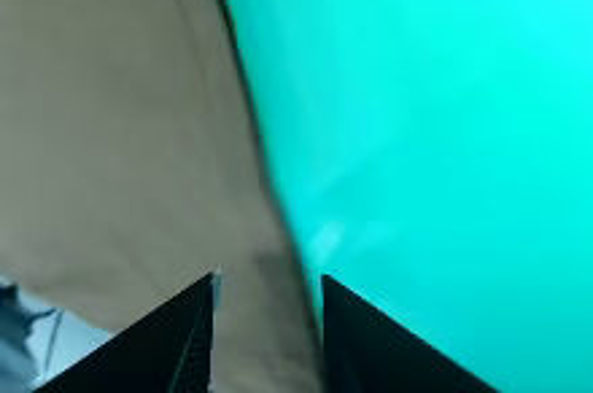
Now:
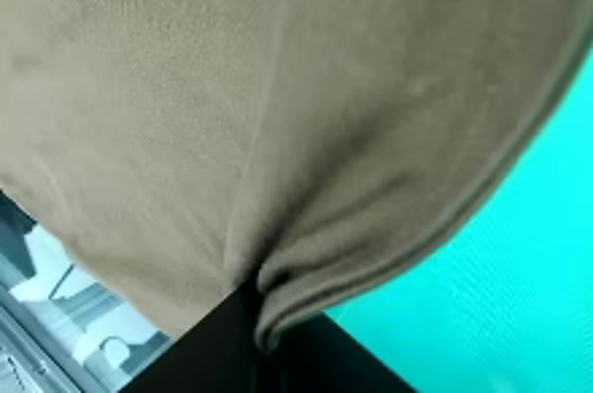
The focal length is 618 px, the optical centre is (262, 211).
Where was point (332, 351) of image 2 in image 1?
on the gripper
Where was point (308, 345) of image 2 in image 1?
on the gripper
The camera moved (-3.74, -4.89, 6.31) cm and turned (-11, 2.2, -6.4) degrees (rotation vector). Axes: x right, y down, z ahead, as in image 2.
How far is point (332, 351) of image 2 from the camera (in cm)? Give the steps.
In image 1: it moves with the camera, so can't triangulate
Depth ≈ 14.2 cm
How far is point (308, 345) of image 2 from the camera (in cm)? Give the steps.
In image 1: it moves with the camera, so can't triangulate
Depth ≈ 14.7 cm
